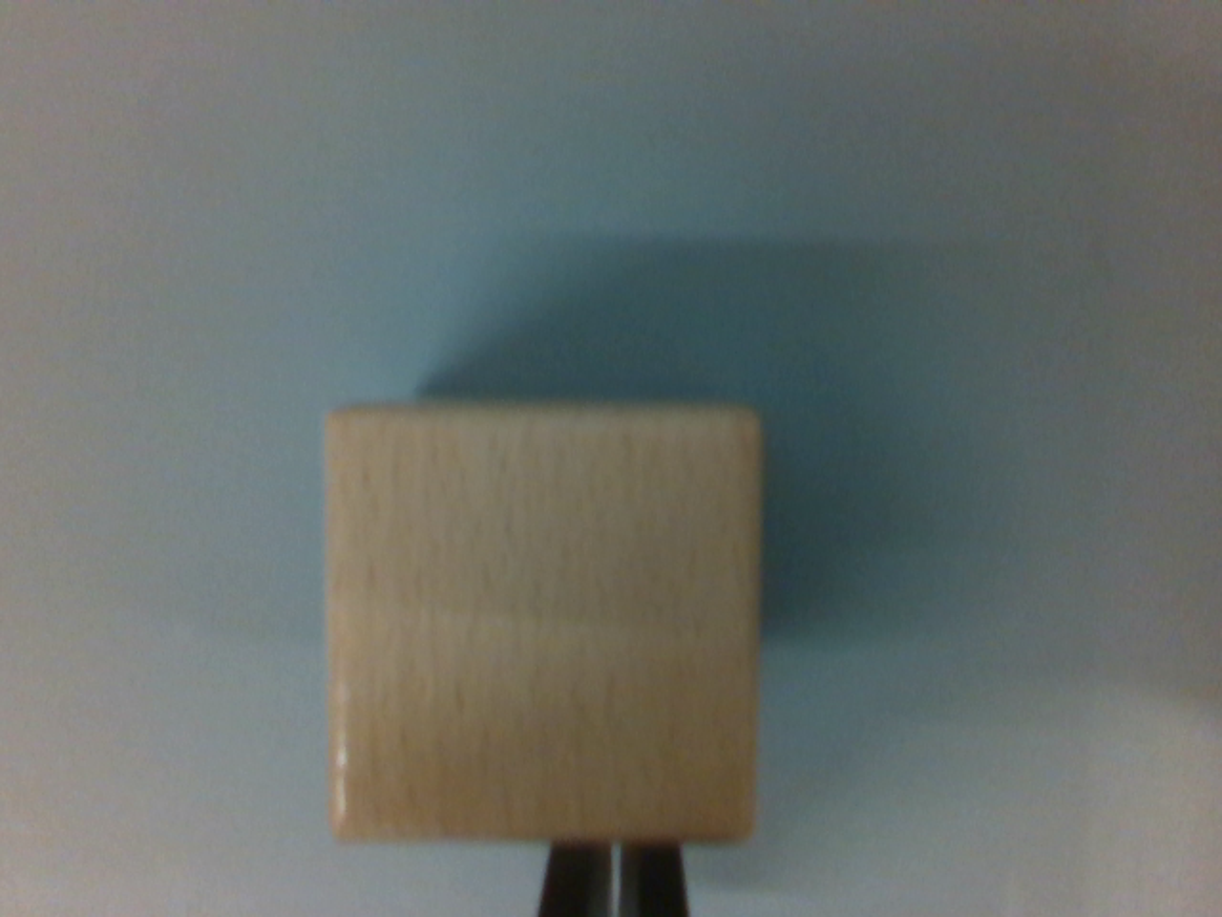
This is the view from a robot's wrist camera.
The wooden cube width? 4.3 cm
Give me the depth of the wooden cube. 11.7 cm
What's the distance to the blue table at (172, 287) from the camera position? 15.9 cm
